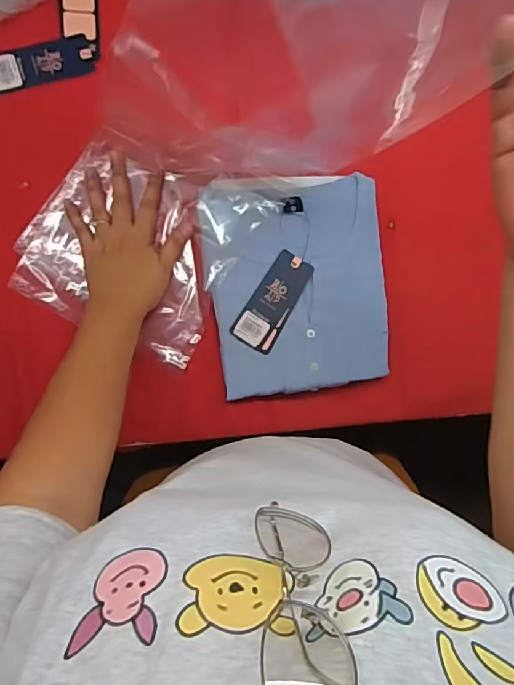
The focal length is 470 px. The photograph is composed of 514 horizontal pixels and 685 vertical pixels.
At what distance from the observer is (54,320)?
1.921 feet

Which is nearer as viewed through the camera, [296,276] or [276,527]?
[276,527]

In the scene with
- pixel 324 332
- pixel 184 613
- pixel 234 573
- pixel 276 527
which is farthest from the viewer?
pixel 324 332

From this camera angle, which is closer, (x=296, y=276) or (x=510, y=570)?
(x=510, y=570)

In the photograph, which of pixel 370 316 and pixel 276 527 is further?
pixel 370 316

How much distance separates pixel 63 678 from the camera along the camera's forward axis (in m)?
0.200

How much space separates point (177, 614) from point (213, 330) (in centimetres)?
39.3

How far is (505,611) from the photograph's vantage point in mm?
223

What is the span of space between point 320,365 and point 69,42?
48.4 cm

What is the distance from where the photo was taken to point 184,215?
59.3 centimetres

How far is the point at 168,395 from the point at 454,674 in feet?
1.448

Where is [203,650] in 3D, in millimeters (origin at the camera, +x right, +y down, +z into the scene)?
(-25, 143, 208)

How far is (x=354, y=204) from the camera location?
0.584 m

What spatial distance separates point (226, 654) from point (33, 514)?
0.634 feet

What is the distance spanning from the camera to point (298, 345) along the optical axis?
0.566 metres

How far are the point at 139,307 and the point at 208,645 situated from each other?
38.0cm

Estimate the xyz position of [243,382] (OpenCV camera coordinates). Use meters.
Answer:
(-0.016, 0.050, 0.574)

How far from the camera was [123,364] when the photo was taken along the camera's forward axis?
481 mm

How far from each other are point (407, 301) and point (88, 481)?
0.433 metres

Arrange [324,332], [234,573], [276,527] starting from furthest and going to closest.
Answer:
[324,332], [276,527], [234,573]

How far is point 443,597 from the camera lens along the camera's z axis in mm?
228

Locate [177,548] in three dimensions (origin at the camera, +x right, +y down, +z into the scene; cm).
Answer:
(-4.4, 11.4, 25.3)

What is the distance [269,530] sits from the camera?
0.276 metres
